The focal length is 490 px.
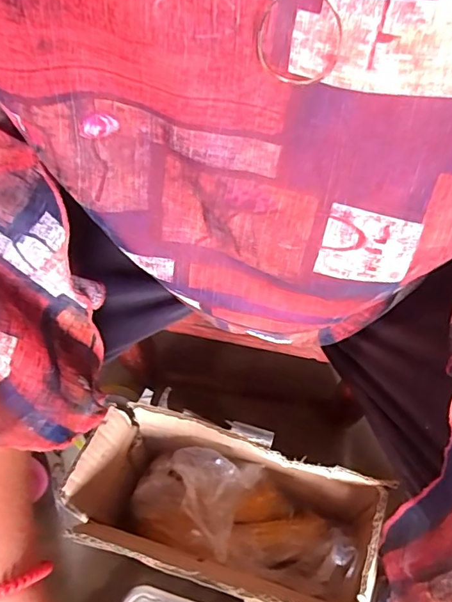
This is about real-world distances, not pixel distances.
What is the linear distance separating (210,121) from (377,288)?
0.398 ft

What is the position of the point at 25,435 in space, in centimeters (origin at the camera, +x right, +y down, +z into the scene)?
(-10.8, 7.3, 26.3)

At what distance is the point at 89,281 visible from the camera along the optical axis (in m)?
0.30

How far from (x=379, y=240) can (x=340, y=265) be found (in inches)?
0.95

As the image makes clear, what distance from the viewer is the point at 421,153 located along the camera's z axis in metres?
0.22

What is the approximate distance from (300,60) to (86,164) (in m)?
0.11

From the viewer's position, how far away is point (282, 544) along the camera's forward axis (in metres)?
0.59

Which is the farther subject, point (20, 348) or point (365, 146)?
point (20, 348)

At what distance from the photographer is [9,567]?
24.3 centimetres

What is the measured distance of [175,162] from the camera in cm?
25.7

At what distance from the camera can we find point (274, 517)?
24.62 inches

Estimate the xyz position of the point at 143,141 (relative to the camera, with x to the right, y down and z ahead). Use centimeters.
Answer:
(-4.2, -8.1, 25.2)

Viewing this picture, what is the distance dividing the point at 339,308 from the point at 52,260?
0.17 metres

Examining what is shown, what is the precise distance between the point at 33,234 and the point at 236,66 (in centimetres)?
13.5

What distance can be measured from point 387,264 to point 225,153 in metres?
0.10

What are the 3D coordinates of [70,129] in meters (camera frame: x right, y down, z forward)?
(-0.072, -0.079, 0.232)

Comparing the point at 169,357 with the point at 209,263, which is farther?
the point at 169,357

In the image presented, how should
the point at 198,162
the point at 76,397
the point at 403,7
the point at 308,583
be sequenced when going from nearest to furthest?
the point at 403,7 → the point at 198,162 → the point at 76,397 → the point at 308,583

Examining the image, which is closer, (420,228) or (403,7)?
(403,7)

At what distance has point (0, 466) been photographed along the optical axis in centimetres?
26.0

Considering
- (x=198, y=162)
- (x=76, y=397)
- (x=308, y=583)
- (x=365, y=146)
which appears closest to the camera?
(x=365, y=146)

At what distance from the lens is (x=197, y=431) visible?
546 mm

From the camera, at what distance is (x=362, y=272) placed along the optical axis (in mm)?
251
